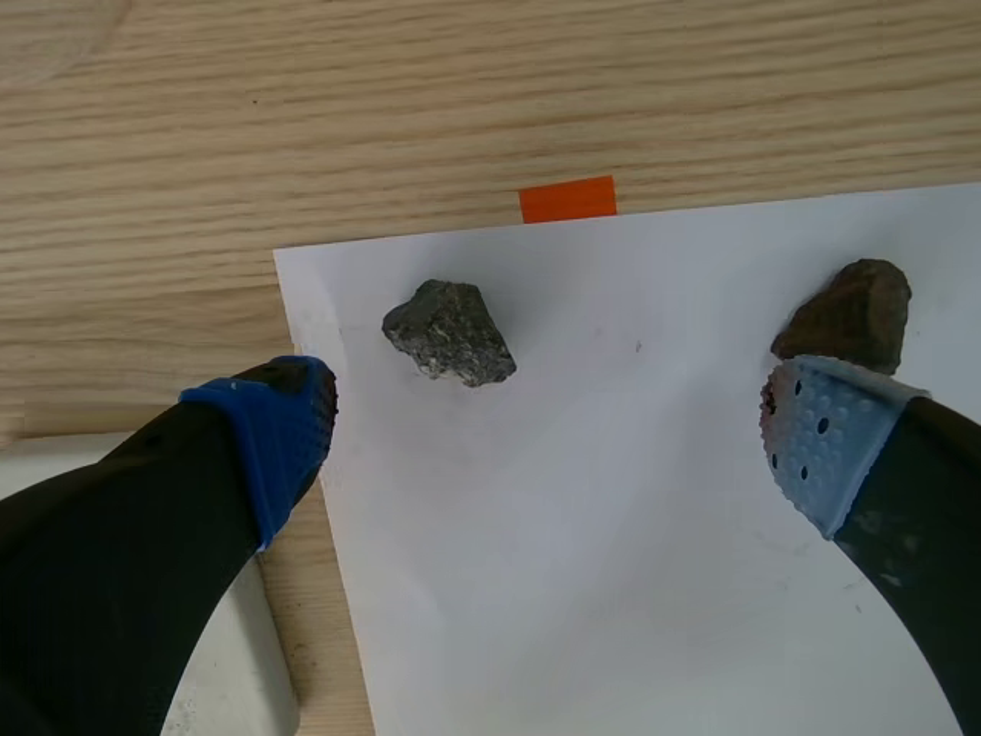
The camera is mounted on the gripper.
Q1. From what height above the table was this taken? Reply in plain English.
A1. The lens's height over the table is 135 millimeters.

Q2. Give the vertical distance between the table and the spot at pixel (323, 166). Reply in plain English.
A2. The spot at pixel (323, 166) is 0 millimeters above the table.

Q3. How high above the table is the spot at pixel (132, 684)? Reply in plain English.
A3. Relative to the table, the height of the spot at pixel (132, 684) is 84 millimeters.

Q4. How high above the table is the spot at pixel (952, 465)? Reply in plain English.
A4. Measured up from the table, the spot at pixel (952, 465) is at 66 millimeters.

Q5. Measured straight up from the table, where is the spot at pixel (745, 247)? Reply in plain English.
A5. Measured up from the table, the spot at pixel (745, 247) is at 0 millimeters.

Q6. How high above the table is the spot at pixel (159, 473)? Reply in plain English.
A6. Measured up from the table, the spot at pixel (159, 473) is at 72 millimeters.

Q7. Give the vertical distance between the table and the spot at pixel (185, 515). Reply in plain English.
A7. The spot at pixel (185, 515) is 70 millimeters above the table.

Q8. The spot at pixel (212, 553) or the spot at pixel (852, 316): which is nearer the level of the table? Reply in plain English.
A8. Of the spot at pixel (212, 553) and the spot at pixel (852, 316), the spot at pixel (852, 316) is lower.

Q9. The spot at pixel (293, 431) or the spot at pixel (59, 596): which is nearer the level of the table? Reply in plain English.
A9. The one that's lower is the spot at pixel (293, 431).

